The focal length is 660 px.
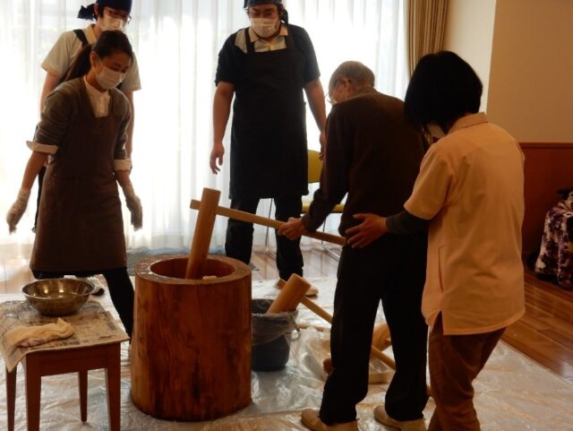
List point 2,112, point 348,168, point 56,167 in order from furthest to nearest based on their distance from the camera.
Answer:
point 2,112 → point 56,167 → point 348,168

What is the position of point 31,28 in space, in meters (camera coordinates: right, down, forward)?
(-1.50, -1.10, 3.86)

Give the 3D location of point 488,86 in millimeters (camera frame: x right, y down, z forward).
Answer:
(1311, -837, 4258)

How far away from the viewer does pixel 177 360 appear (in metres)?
1.96

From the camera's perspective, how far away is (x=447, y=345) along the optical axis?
153 cm

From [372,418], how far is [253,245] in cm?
247

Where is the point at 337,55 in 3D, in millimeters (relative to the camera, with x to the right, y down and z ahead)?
(351, -1094, 4477)

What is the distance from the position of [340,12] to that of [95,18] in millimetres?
2024

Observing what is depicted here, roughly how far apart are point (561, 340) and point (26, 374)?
223 cm

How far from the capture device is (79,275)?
229cm

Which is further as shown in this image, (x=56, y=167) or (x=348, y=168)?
(x=56, y=167)

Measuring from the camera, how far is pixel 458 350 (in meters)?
1.53

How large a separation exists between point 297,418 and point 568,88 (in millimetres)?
3355

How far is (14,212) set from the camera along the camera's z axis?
210 cm

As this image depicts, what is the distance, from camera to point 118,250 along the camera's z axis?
7.45 feet

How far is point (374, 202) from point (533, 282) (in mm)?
2455

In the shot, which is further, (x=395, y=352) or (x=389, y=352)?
(x=389, y=352)

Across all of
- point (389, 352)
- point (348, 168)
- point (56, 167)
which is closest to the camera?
point (348, 168)

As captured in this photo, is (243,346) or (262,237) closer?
(243,346)

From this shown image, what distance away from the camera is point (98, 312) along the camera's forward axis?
186 cm

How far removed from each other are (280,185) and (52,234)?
1148mm

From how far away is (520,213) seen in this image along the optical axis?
1.53 m

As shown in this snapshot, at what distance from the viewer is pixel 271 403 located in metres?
2.16
